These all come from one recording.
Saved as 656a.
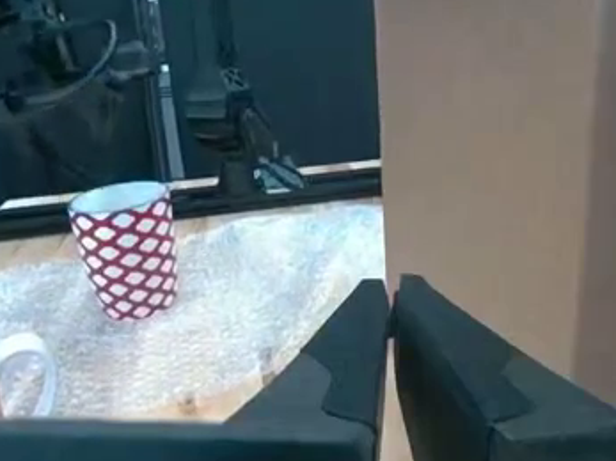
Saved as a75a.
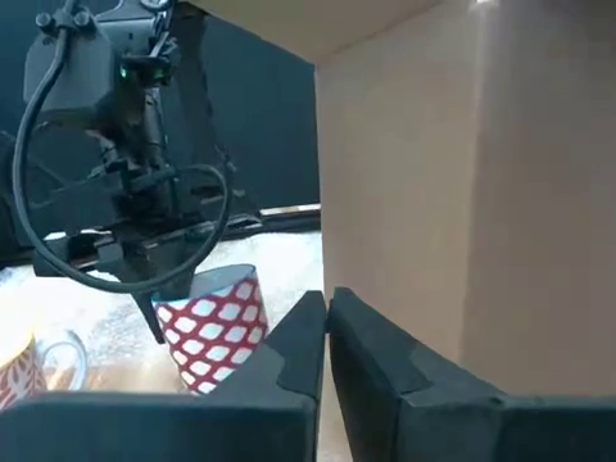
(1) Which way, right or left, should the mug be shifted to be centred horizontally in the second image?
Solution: right
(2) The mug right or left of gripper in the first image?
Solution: left
